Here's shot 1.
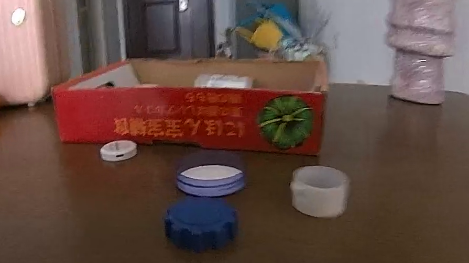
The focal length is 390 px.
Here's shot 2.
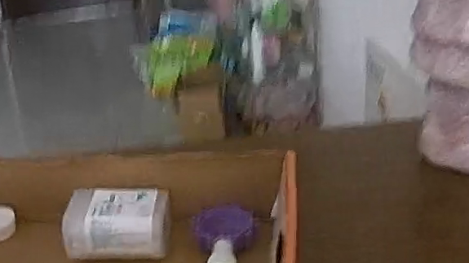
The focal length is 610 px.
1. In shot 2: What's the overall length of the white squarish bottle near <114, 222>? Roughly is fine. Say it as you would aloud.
four inches
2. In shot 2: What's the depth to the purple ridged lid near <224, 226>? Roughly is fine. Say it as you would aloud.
twenty inches
